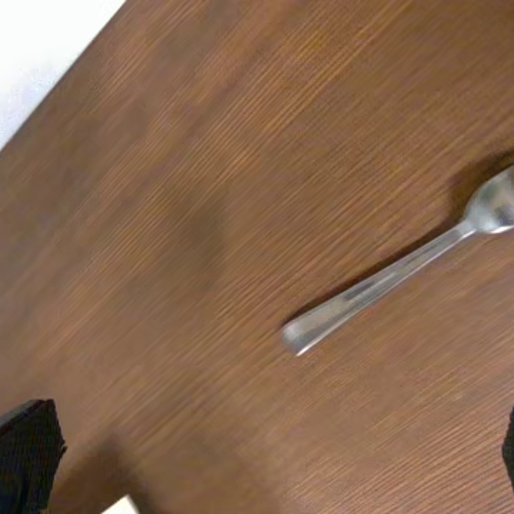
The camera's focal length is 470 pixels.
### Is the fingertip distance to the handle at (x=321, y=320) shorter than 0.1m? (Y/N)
N

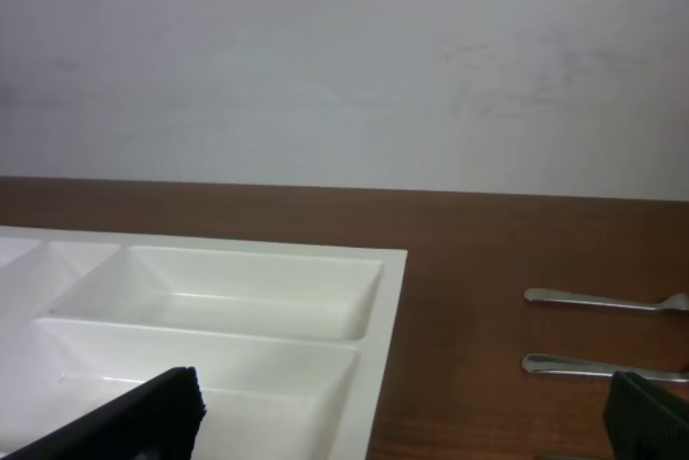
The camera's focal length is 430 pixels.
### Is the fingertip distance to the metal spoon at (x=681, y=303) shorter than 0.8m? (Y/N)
Y

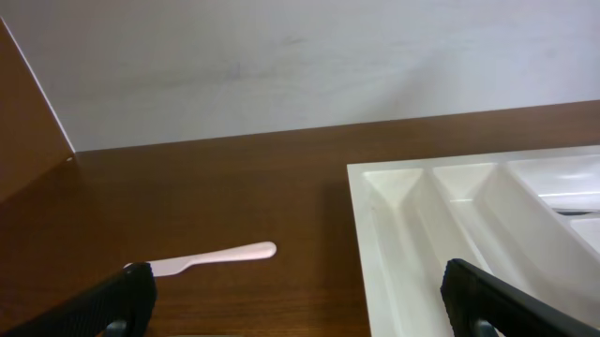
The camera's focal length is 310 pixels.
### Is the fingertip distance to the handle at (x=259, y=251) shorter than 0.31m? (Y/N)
Y

